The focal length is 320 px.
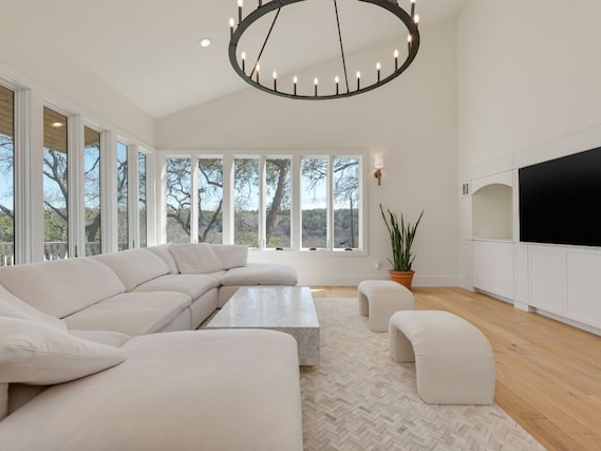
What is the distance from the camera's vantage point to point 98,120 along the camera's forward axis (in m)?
3.69

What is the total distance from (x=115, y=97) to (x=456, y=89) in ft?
17.4

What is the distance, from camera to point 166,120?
5413mm

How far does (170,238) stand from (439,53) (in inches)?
221

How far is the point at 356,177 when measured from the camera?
222 inches

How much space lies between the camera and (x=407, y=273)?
16.6 ft

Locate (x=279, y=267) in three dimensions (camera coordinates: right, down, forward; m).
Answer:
(-0.29, 0.57, 4.33)

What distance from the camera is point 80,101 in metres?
3.35

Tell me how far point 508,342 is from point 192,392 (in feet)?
9.57

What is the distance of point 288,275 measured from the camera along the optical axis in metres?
3.97

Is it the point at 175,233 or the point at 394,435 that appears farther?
the point at 175,233

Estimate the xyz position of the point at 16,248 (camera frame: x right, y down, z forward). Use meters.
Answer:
(-2.42, 0.20, 2.64)

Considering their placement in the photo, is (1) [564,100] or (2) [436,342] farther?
(1) [564,100]

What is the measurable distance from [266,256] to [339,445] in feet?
13.5

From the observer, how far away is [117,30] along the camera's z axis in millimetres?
3139

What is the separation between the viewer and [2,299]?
1422mm

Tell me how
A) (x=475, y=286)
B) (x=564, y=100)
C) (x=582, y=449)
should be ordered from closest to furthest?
1. (x=582, y=449)
2. (x=564, y=100)
3. (x=475, y=286)

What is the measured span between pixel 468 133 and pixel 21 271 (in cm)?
580

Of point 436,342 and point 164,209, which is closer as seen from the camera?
point 436,342

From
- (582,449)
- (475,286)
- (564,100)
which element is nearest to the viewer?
(582,449)

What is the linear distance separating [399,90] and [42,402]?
593 cm

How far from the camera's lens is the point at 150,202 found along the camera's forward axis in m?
5.28

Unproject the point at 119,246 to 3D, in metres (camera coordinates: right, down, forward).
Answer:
(-2.54, 0.30, 4.42)
